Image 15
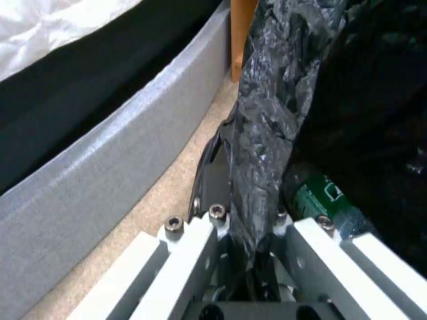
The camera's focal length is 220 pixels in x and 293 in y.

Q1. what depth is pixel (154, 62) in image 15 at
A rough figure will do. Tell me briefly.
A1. Roughly 55cm.

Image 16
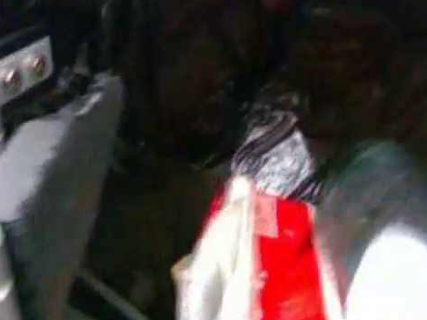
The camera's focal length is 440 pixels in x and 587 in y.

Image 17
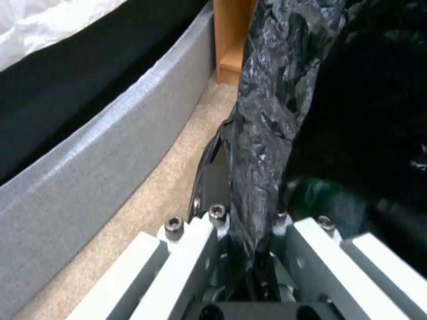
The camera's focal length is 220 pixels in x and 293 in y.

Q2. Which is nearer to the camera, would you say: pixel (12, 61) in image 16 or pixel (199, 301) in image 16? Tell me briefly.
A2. That's pixel (12, 61) in image 16.

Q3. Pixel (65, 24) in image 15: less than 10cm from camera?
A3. No.

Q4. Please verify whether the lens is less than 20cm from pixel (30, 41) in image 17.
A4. No.

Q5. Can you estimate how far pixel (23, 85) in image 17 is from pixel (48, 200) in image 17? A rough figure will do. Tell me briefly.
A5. My estimate is 16cm.

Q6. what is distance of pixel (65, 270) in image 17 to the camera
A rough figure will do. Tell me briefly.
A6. Depth: 48cm.

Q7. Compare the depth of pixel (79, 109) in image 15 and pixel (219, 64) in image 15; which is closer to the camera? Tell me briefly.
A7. The nearer one is pixel (79, 109) in image 15.

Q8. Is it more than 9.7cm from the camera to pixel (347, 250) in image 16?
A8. Yes.

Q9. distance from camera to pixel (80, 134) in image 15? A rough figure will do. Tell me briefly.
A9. About 44cm from the camera.

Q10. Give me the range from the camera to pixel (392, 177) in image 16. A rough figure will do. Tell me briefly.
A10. Roughly 20cm.

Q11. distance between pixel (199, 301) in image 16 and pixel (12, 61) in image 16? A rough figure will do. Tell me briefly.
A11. Best guess: 13cm.

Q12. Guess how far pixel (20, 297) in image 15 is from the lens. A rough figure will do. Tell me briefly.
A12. About 41cm from the camera.

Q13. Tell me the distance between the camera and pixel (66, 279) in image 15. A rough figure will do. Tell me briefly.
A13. Roughly 47cm.

